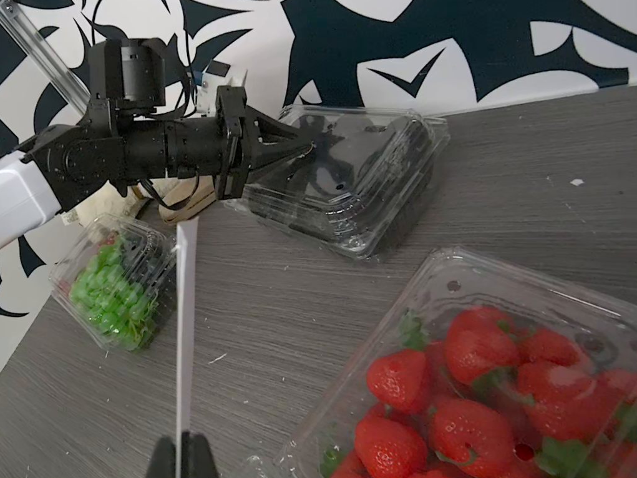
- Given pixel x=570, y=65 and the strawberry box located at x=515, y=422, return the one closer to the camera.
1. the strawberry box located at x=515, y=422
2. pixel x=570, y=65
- 1. the strawberry box located at x=515, y=422
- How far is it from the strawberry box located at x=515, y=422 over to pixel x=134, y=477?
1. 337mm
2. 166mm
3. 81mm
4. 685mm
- 1. 337mm
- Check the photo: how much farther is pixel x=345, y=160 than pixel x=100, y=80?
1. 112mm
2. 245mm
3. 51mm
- 1. 112mm
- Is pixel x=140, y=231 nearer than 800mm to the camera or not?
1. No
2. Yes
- 2. Yes
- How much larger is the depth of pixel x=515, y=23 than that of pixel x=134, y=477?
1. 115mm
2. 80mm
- 2. 80mm
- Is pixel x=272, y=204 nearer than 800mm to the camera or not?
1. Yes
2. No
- 1. Yes
